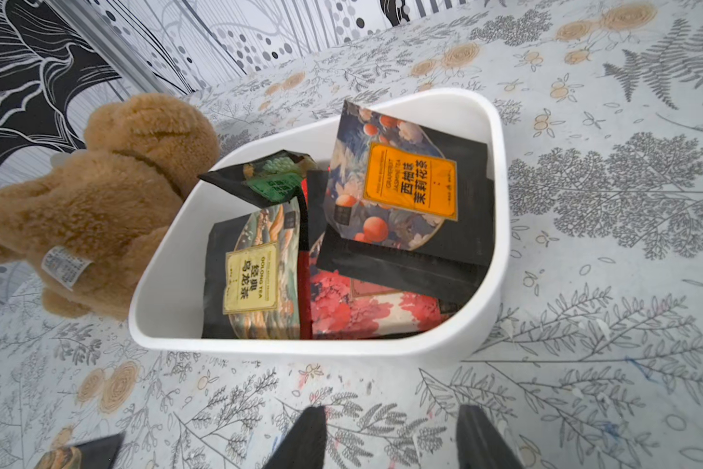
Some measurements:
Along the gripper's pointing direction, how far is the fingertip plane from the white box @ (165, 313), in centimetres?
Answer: 11.5 centimetres
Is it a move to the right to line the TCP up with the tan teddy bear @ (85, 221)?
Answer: no
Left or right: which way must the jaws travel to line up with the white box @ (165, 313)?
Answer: left
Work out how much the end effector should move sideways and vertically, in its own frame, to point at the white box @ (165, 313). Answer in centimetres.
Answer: 15.8 centimetres to the left, 5.6 centimetres down
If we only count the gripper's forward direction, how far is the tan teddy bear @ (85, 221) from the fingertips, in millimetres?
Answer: 160 millimetres
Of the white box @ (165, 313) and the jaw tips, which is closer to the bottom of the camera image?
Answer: the jaw tips
